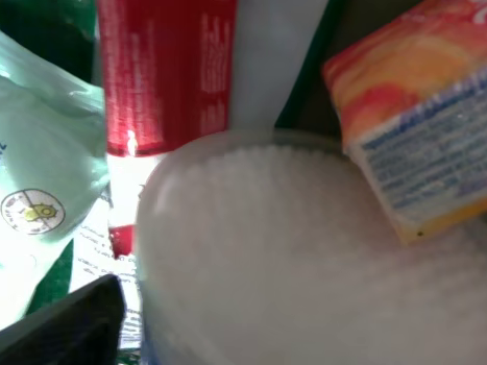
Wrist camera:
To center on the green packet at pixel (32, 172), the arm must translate left.
